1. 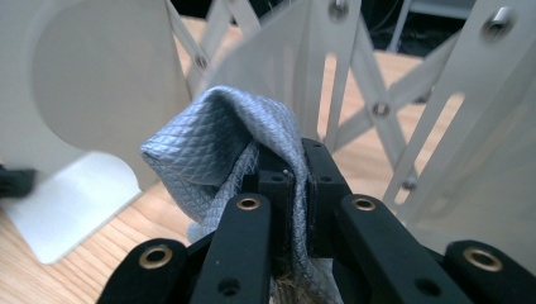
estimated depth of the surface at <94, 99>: 5.9 in.
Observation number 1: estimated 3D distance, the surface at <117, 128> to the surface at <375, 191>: 7.8 in.
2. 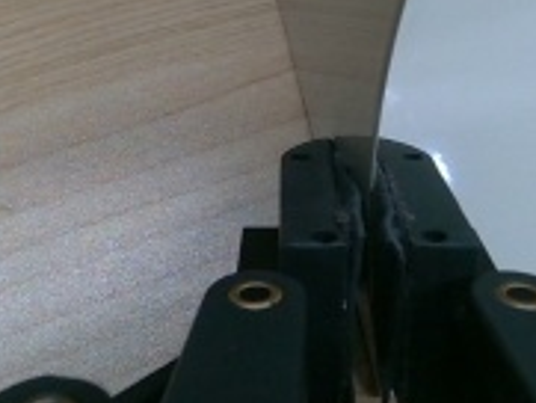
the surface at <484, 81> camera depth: 5.3 in.
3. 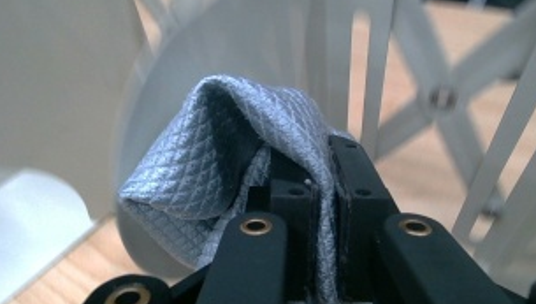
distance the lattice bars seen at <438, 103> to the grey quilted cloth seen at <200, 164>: 3.6 in.
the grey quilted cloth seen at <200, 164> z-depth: 4.1 in.
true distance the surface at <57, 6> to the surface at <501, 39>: 6.4 in.
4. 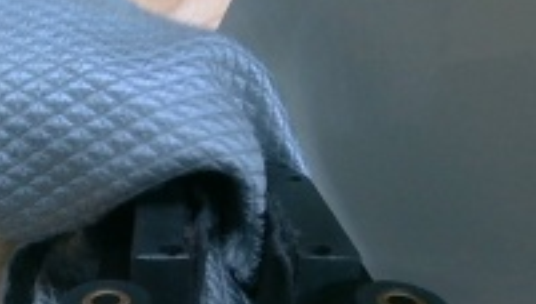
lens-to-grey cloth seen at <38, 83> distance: 3.2 in.
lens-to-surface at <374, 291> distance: 3.0 in.
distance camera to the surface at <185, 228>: 3.3 in.
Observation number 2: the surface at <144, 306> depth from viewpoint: 4.2 in.
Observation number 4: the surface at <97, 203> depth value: 3.4 in.
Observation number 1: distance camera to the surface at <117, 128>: 6.7 in.
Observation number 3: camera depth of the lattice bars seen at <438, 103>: 5.4 in.
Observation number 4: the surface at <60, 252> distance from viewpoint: 3.6 in.
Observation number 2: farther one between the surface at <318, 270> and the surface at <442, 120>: The surface at <442, 120>.
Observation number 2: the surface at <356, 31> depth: 3.3 in.
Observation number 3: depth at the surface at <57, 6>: 6.0 in.
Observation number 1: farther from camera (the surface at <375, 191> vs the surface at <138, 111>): The surface at <375, 191>.
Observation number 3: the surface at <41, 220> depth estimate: 9.5 in.
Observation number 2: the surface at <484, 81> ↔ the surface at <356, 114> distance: 2.3 in.
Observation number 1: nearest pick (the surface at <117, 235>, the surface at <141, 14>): The surface at <141, 14>.
